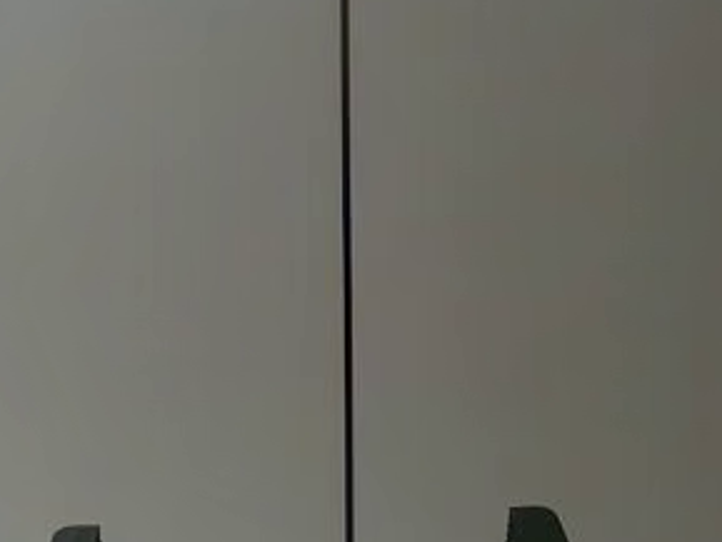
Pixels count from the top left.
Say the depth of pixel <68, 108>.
around 483 mm
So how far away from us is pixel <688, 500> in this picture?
around 528 mm
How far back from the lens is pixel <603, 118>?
around 492 mm
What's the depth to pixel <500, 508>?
around 527 mm
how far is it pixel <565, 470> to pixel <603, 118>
around 182 mm
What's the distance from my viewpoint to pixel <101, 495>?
around 518 mm
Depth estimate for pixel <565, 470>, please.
around 524 mm
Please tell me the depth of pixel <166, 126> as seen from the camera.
around 487 mm
